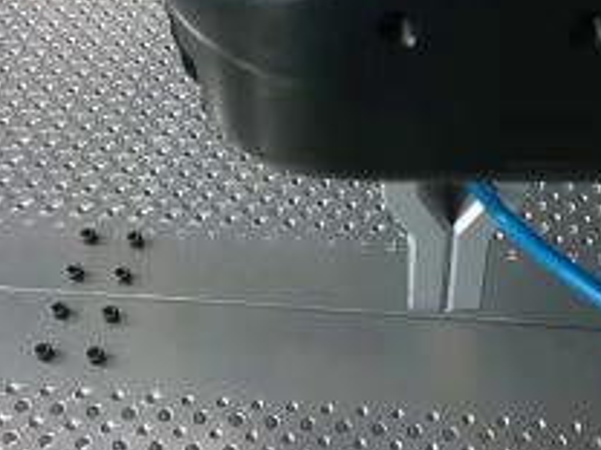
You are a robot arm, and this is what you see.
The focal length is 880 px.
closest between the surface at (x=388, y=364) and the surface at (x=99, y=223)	the surface at (x=388, y=364)
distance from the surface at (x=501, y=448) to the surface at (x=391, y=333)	9.7 centimeters
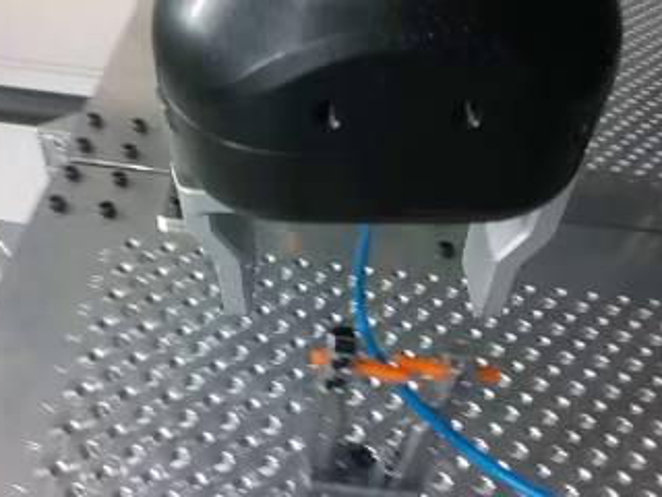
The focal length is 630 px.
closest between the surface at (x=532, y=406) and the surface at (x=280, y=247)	the surface at (x=532, y=406)
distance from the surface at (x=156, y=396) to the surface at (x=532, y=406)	19.0 centimeters
